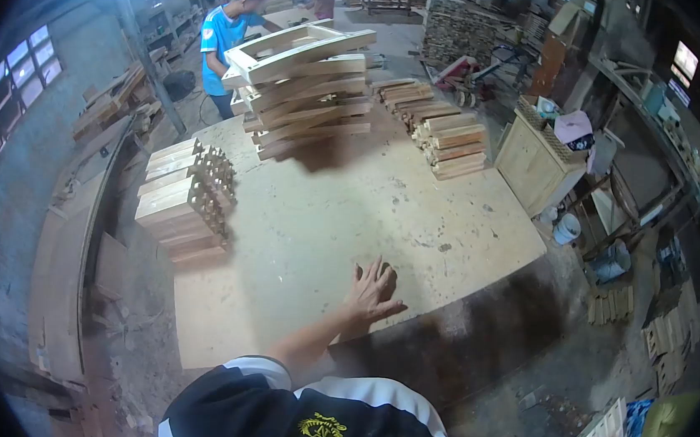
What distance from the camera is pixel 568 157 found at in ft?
3.61

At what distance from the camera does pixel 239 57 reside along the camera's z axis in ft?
2.02

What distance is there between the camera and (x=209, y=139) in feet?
3.41

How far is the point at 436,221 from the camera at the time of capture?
2.520 ft

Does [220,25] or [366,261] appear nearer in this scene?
[366,261]

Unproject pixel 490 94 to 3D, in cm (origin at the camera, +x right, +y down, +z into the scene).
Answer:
(164.6, -144.8, 242.9)

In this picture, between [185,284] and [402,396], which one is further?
[185,284]

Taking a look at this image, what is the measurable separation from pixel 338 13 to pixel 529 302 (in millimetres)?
5292

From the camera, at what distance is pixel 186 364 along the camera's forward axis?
54.6 centimetres

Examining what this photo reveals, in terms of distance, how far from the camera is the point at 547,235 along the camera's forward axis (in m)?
1.55

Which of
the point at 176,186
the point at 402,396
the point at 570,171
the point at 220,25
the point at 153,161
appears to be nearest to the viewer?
the point at 402,396

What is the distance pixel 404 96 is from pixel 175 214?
960mm

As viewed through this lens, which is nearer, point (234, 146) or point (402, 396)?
point (402, 396)

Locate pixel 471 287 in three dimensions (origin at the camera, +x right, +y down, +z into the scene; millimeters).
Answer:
(344, 197, 653)

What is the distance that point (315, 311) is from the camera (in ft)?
2.14

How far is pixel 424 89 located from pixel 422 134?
320mm

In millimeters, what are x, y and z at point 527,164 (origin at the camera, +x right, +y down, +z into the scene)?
(1281, -385, 1507)

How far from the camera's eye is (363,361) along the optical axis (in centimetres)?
118.9

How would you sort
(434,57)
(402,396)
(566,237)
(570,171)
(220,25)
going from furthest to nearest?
1. (434,57)
2. (566,237)
3. (570,171)
4. (220,25)
5. (402,396)

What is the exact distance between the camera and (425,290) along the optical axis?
662 millimetres

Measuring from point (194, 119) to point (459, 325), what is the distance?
310.8cm

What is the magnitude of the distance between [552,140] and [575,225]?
0.75 m

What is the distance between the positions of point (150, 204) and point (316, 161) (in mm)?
580
